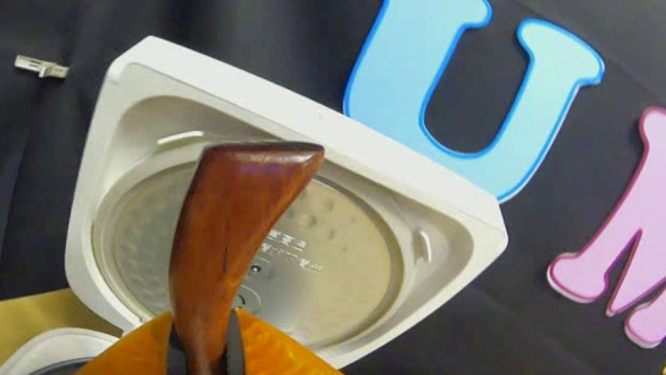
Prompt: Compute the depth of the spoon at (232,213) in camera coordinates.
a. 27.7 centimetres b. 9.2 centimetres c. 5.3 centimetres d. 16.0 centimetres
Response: b

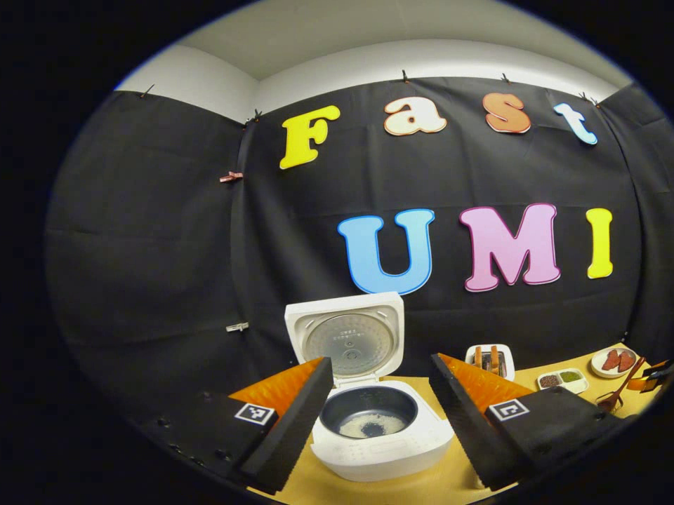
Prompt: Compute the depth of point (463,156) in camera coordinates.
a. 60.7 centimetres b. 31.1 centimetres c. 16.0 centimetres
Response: a

